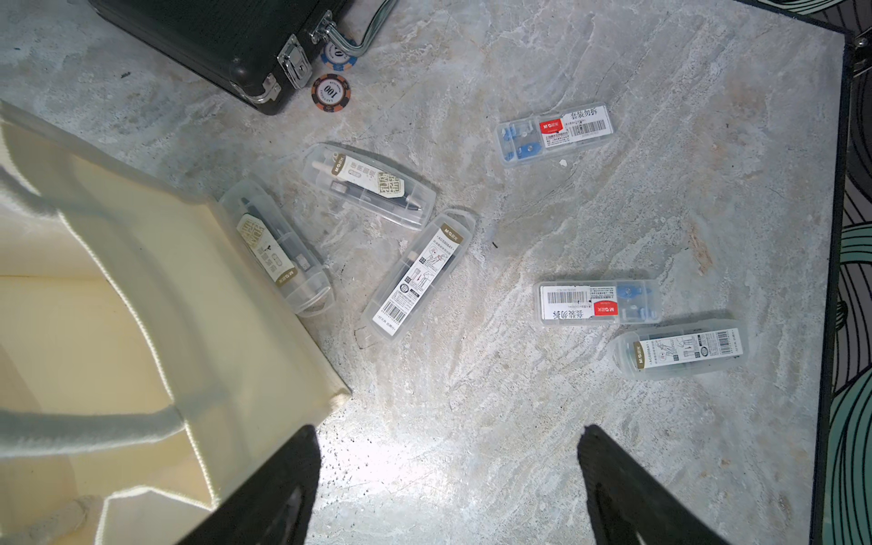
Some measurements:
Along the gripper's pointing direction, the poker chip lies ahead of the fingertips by 12.3 in.
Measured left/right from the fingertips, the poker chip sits 4.8 in left.
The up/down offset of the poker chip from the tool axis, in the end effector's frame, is 4.0 in up.
